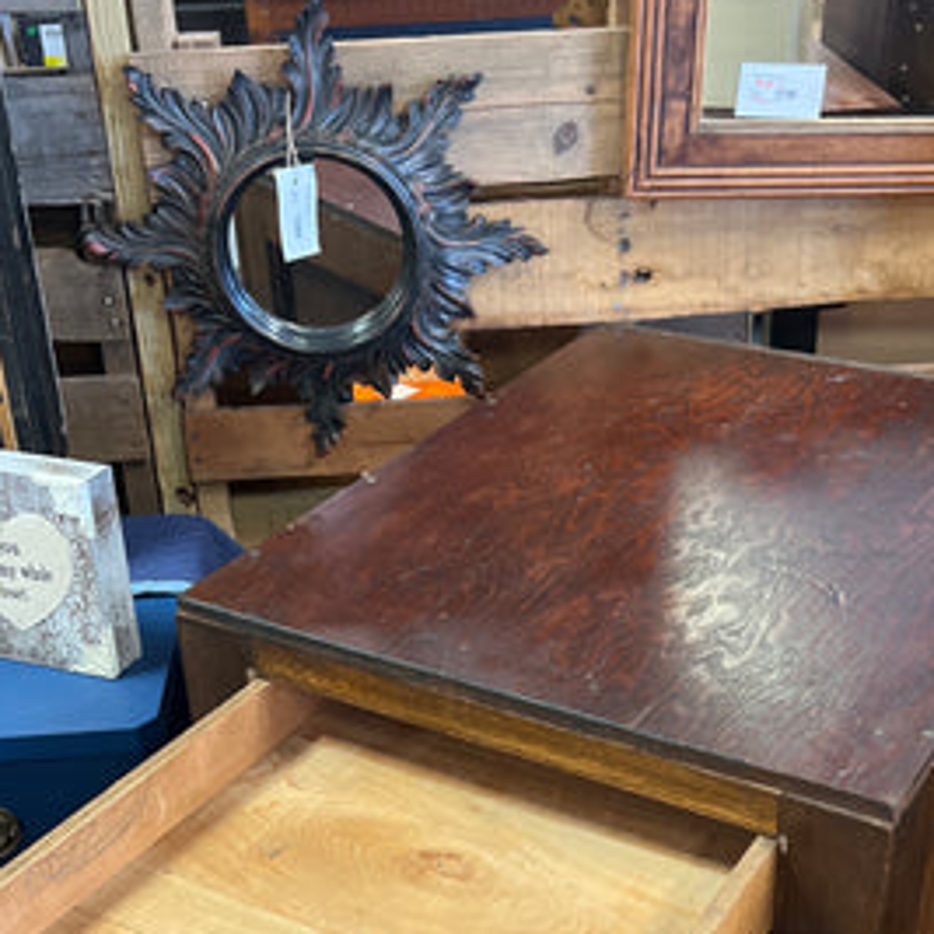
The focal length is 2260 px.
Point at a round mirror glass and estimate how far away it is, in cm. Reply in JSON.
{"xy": [316, 253], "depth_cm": 231.0}
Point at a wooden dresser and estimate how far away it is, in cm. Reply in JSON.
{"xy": [529, 918], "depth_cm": 158.7}
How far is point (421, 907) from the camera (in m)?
1.604
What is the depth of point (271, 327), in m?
2.308
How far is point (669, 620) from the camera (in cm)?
170.2
